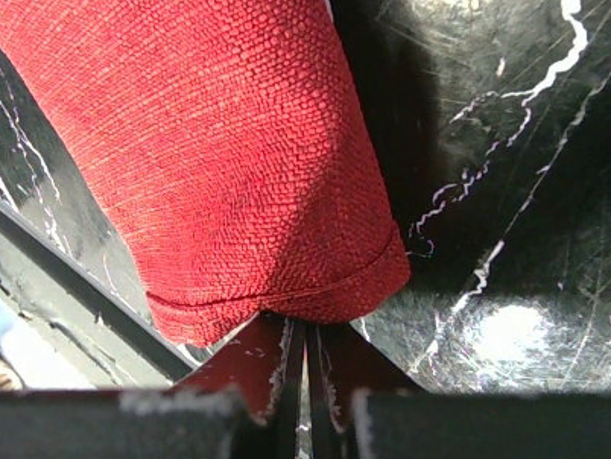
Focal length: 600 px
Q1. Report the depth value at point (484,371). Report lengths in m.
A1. 0.128 meters

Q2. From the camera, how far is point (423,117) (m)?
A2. 0.097 meters

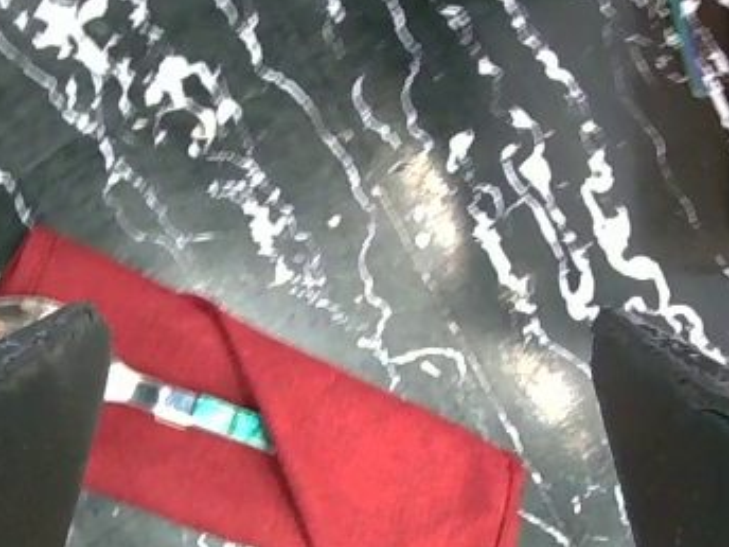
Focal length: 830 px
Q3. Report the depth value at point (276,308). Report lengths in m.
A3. 0.392 meters

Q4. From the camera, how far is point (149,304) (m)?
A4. 0.351 meters

